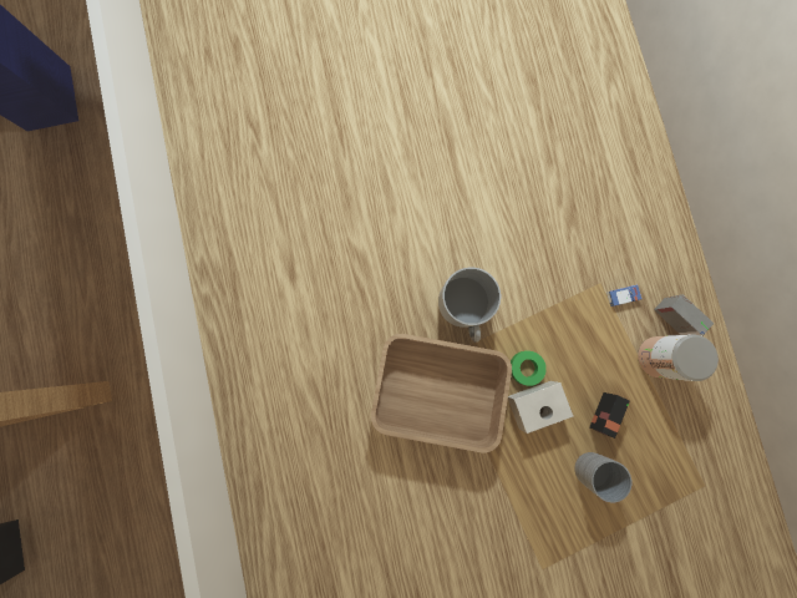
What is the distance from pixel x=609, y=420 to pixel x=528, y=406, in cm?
13.6 cm.
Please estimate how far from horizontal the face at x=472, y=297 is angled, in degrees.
0°.
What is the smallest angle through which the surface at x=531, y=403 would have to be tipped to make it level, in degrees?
0°.
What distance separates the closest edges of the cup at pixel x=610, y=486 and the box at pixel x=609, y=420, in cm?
3.4 cm.
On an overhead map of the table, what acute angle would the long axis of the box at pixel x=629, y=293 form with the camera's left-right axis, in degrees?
13°.
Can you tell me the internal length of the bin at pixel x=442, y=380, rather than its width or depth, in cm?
20.2 cm.
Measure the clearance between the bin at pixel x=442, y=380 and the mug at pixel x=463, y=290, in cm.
0.9 cm.
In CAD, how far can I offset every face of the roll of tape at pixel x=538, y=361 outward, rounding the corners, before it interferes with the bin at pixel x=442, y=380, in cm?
1.4 cm.
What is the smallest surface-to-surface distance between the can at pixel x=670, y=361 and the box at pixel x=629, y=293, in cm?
7.1 cm.
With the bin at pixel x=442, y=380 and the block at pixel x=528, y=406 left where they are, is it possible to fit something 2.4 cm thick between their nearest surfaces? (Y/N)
N.
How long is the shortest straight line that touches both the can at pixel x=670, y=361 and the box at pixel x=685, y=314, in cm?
2.5 cm.
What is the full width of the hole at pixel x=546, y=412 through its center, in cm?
2.3 cm.
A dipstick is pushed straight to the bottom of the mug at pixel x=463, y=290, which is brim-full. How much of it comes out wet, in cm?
8.3 cm.
